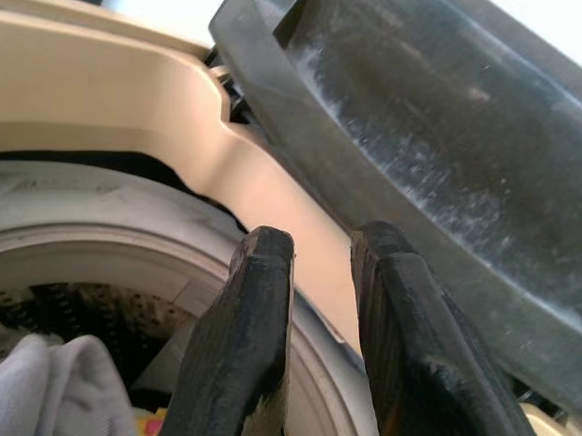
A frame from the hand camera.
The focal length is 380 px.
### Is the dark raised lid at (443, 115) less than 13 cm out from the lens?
no

